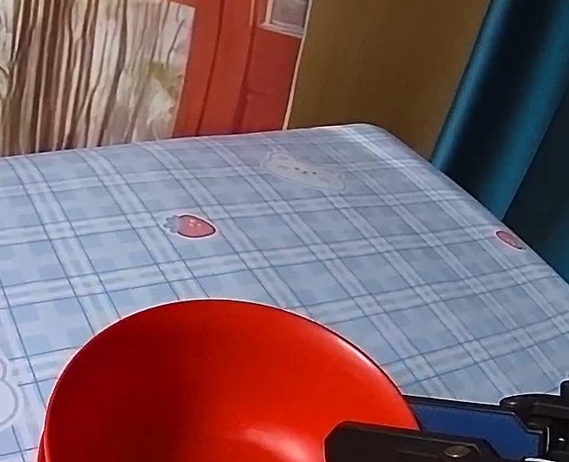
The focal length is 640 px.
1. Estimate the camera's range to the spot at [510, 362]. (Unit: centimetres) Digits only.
35.2
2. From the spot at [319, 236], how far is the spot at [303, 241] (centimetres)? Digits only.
1.6
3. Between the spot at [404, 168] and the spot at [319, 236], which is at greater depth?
spot at [404, 168]
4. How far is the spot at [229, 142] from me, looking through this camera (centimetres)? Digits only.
50.5
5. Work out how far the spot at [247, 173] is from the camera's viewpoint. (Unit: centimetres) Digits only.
45.9
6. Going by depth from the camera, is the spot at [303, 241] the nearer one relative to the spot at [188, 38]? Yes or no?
yes
